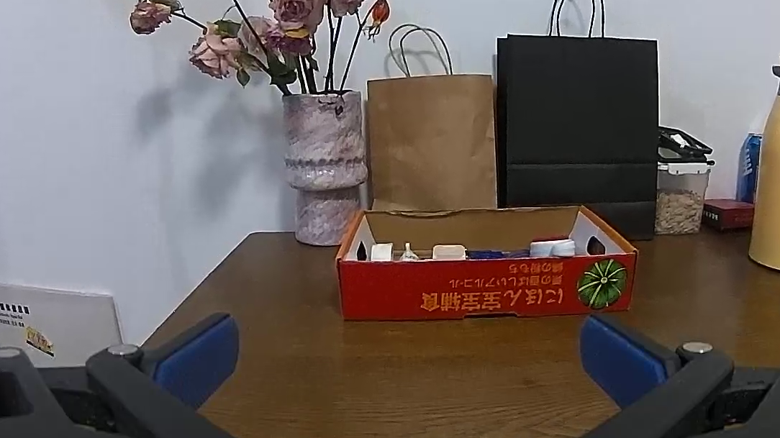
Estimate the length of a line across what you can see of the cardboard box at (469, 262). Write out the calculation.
True size ≈ 32.2 cm
Edge pixels: (337, 266), (636, 259)
Size in the image = √((636 − 337)² + (266 − 259)²) = 299 px
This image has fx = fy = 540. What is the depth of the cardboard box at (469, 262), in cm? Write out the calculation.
Distance from the camera = focal length × true size / size in the image = 540 × 32.2 / 299 = 58.2 cm
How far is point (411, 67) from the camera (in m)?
0.90
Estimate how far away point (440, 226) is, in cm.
77.2
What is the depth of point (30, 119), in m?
0.92
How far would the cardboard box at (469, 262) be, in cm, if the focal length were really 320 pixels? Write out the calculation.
Distance from the camera = focal length × true size / size in the image = 320 × 32.2 / 299 = 34.5 cm
